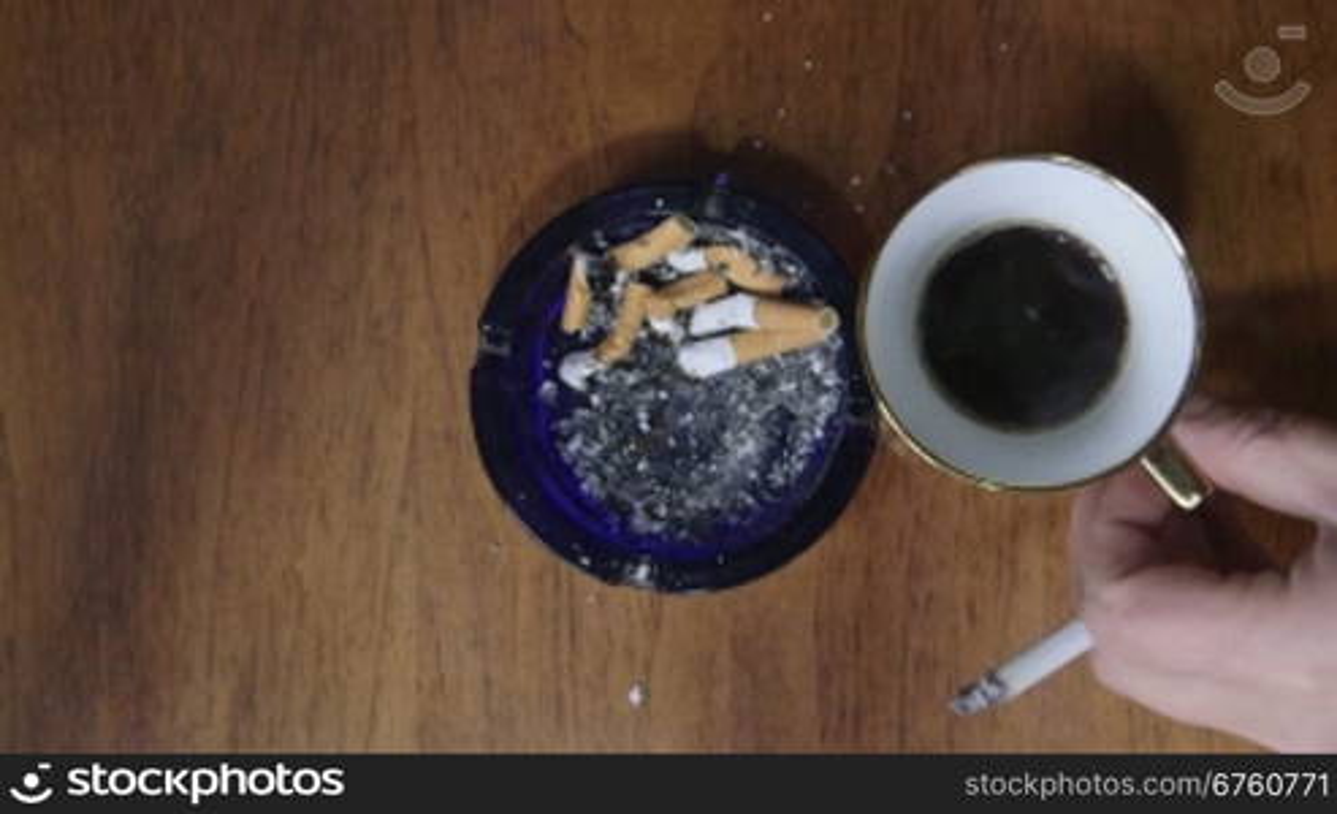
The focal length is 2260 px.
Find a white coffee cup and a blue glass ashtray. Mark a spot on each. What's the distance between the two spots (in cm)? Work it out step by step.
White coffee cup: at (1145, 335), depth: about 50.4 cm
Blue glass ashtray: at (543, 405), depth: about 53.4 cm
Offset across the image: about 13.7 cm
Depth offset = 53.4 - 50.4 = 3.0 cm
Total distance = sqrt(offset across the image^2 + depth offset^2) = sqrt(13.7^2 + 3.0^2) = 14.0 cm
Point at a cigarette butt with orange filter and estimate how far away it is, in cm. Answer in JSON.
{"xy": [747, 348], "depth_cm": 52.7}
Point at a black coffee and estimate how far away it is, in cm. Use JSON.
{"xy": [1023, 326], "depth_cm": 51.5}
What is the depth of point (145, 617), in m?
0.540
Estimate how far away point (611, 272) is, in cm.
53.2
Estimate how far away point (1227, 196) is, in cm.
53.0
